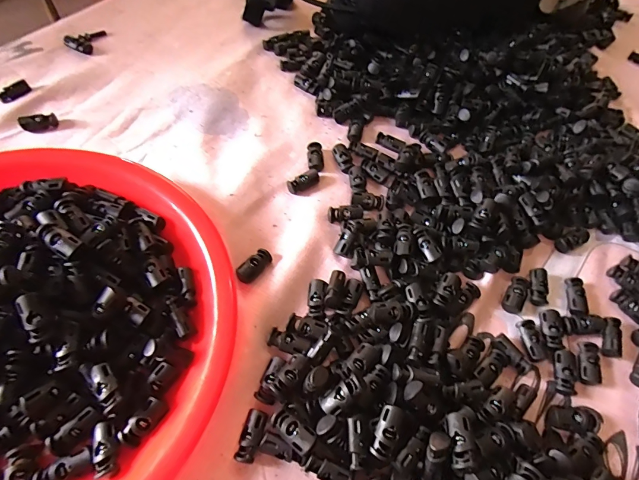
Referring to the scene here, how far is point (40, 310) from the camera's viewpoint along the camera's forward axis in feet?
0.67

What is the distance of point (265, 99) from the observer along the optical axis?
36.1 cm

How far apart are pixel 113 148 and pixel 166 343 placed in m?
0.19

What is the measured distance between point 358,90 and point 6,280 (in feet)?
1.00

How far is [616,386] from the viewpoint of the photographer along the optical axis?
0.799 ft

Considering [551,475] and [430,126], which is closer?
[551,475]

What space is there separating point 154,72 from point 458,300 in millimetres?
349

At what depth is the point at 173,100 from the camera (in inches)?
13.53

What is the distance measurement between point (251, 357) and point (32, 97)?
0.31m

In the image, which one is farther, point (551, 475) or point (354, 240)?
point (354, 240)

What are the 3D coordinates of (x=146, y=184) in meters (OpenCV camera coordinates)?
(-0.125, -0.040, 0.266)

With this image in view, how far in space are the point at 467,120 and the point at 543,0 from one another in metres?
0.20

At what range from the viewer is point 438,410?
210 millimetres

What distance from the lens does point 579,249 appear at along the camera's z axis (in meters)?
0.29

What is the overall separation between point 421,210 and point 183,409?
21.8 centimetres

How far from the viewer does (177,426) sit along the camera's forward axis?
201mm

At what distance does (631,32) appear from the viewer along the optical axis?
452mm

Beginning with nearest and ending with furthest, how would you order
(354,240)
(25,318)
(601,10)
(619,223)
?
(25,318)
(354,240)
(619,223)
(601,10)

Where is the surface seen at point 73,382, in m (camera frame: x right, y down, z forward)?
(-0.141, 0.082, 0.210)

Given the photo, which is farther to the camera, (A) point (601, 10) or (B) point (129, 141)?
(A) point (601, 10)

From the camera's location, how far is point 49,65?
1.169ft

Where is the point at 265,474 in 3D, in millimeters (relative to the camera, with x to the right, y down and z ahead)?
(-31, 134, 209)

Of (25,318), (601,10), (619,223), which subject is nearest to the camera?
(25,318)
